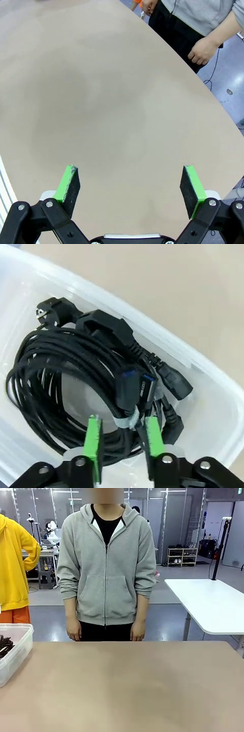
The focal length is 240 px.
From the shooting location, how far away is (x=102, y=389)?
0.197 m

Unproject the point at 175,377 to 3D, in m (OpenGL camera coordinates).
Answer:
(0.058, -0.013, -0.252)

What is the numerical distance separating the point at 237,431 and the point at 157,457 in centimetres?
11.2

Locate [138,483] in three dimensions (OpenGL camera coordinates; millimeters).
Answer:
(23, -165, -303)

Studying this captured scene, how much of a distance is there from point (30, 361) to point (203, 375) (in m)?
0.201

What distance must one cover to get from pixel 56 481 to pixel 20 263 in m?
0.194

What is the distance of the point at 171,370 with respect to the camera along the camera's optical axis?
253 mm

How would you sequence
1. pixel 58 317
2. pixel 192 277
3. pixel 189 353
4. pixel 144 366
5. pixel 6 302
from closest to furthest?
1. pixel 189 353
2. pixel 144 366
3. pixel 58 317
4. pixel 192 277
5. pixel 6 302

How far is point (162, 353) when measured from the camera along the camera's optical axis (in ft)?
0.923

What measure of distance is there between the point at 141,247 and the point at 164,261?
35mm

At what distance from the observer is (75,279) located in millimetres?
187

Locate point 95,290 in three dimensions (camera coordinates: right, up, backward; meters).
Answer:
(-0.022, 0.062, -0.186)

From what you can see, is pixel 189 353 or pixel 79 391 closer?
pixel 189 353

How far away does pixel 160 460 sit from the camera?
10.2 cm

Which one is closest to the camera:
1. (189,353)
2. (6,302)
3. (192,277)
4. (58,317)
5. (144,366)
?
(189,353)

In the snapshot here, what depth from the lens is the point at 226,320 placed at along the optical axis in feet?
0.882

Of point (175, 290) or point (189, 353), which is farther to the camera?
point (175, 290)

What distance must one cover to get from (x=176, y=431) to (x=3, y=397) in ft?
0.794

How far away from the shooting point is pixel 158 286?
0.280 m

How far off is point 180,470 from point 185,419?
0.652 feet

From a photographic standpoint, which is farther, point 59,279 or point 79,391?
point 79,391

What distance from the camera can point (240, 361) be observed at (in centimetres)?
27.0

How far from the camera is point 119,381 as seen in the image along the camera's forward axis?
7.43 inches
